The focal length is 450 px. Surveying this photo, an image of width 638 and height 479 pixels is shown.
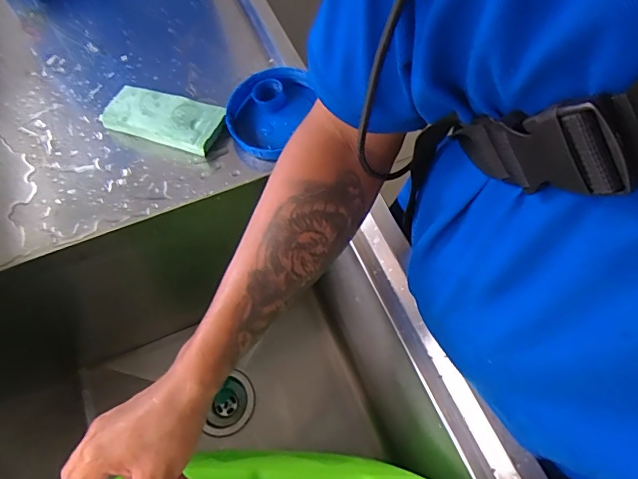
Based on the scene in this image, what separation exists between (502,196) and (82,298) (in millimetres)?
571

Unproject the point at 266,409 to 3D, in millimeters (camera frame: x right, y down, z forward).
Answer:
(-96, 307, 818)

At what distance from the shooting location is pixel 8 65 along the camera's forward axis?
0.616 meters

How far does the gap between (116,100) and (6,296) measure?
275 millimetres

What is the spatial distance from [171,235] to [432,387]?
353 mm

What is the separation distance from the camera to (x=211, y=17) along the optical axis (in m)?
0.678

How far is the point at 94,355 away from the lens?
0.784 meters

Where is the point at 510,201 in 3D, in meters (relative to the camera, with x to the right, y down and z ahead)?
(0.099, -0.020, 0.242)

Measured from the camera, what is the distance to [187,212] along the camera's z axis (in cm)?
53.6

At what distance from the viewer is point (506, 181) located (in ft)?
0.799

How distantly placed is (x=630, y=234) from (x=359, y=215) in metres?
0.204

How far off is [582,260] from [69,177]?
0.539 metres

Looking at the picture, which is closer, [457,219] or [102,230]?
[457,219]

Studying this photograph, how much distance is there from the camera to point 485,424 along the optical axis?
410mm

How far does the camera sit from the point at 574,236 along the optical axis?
0.678ft

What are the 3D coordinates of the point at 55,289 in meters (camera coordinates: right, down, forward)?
(-0.338, 0.064, 0.566)

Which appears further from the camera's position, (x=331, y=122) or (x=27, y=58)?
(x=27, y=58)

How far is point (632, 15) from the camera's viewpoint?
0.466 ft

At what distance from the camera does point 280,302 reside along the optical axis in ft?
1.148

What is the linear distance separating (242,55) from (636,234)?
572 millimetres

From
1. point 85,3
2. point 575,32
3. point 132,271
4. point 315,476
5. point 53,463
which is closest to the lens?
point 575,32

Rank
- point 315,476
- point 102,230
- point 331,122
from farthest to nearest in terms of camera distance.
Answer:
point 102,230 → point 315,476 → point 331,122

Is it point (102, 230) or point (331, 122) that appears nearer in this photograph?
point (331, 122)
